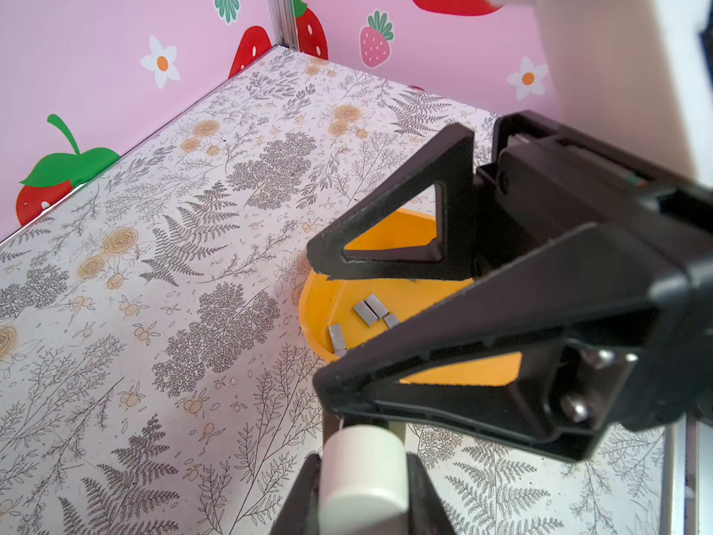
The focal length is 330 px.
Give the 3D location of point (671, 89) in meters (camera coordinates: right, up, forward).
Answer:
(0.071, 0.037, 0.073)

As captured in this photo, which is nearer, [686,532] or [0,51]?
[686,532]

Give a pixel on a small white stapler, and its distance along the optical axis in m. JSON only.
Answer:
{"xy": [362, 494], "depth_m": 0.068}

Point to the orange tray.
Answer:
(315,326)

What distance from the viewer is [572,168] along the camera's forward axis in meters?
0.09

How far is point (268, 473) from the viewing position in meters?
0.27

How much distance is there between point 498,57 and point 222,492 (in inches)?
25.82

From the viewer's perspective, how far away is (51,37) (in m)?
0.41

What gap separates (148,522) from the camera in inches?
9.94

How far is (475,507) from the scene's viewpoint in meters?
0.25

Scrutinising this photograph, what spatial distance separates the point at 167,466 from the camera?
27.4 cm

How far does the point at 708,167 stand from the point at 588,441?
0.07 m

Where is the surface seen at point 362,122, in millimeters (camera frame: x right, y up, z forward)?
(9, 214, 530)

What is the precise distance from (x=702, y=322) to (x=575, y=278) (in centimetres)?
2.8

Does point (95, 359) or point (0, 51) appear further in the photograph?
point (0, 51)

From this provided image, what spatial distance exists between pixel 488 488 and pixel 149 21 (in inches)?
27.00

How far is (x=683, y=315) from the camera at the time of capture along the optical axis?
62 mm

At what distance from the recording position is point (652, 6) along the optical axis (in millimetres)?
67

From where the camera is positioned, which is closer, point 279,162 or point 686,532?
point 686,532
